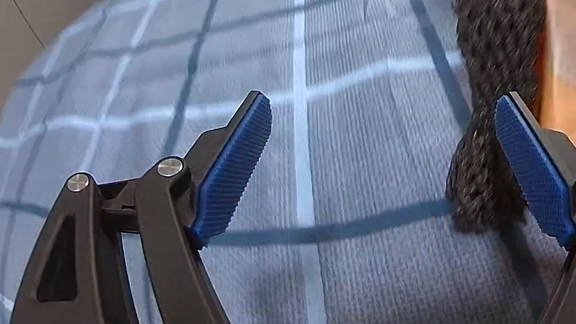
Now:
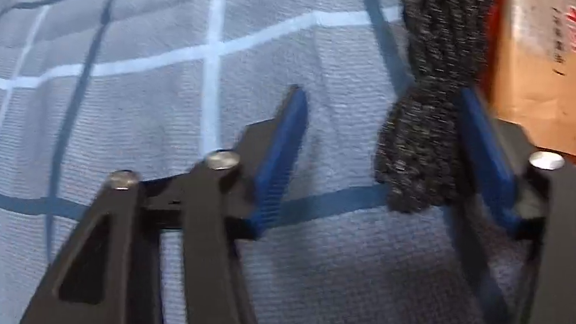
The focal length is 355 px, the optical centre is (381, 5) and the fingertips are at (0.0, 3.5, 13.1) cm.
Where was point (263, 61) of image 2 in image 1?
[345, 103]
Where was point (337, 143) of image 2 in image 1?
[411, 167]
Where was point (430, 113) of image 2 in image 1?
[485, 141]
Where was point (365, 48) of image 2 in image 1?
[431, 88]
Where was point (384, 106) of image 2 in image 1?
[450, 136]
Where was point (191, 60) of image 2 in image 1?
[280, 104]
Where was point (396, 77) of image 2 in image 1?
[459, 111]
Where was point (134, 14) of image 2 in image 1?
[220, 64]
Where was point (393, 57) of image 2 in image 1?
[456, 95]
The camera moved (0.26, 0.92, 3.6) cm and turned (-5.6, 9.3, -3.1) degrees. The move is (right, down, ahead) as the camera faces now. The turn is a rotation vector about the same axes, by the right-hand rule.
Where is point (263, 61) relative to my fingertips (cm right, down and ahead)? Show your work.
In image 1: (345, 103)
Lens distortion: too large to triangulate
Depth by eye ≈ 18.5 cm
Right of the camera ≈ -6.4 cm
Down from the camera ≈ 3.1 cm
From the fingertips = (right, down, depth) − fingertips = (-6.4, 3.1, 18.5) − (0.0, 3.5, 13.1) = (-6.4, -0.4, 5.4) cm
Is that point where the fingertips would close? no
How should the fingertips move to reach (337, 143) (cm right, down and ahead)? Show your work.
In image 1: (411, 167)
Lens distortion: too large to triangulate
Depth by eye ≈ 14.9 cm
Right of the camera ≈ -2.0 cm
Down from the camera ≈ 6.2 cm
From the fingertips = (right, down, depth) − fingertips = (-2.0, 6.2, 14.9) − (0.0, 3.5, 13.1) = (-2.0, 2.7, 1.8) cm
Is that point where the fingertips would close? no
